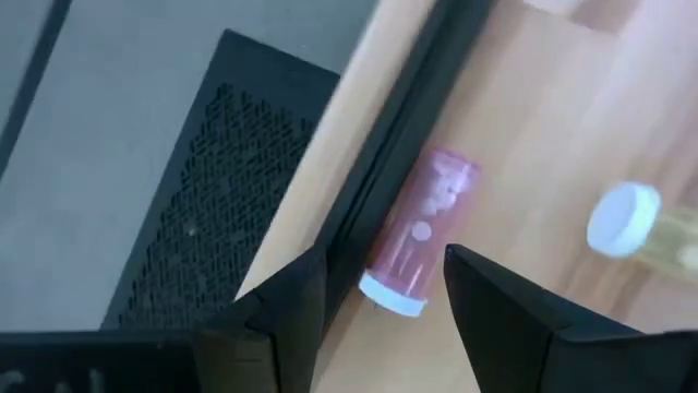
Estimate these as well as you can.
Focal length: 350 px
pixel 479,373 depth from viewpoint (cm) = 8.4
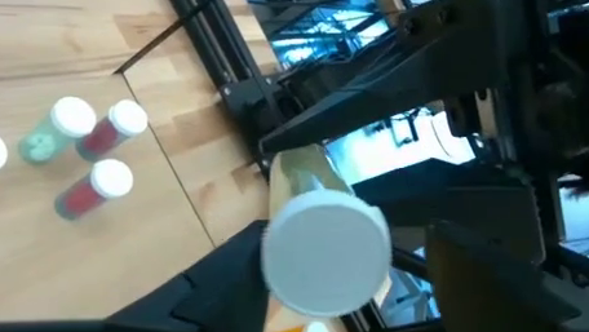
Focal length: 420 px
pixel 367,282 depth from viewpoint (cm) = 8.8
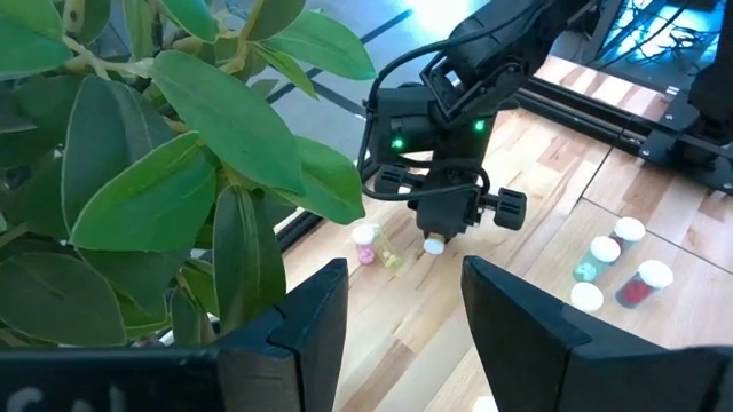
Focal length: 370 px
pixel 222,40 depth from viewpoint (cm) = 10.6
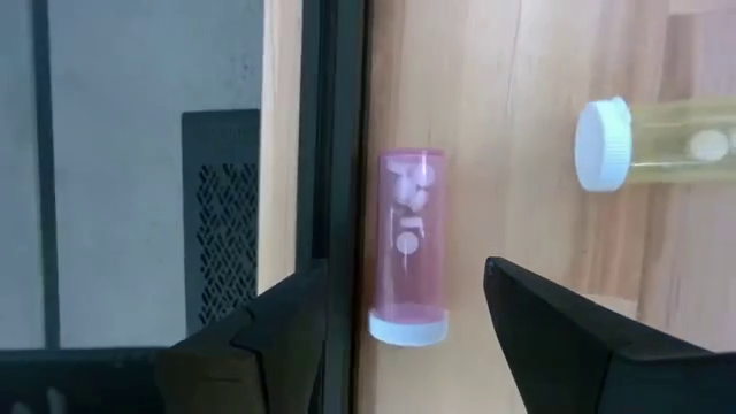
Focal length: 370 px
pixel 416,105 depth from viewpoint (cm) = 13.7
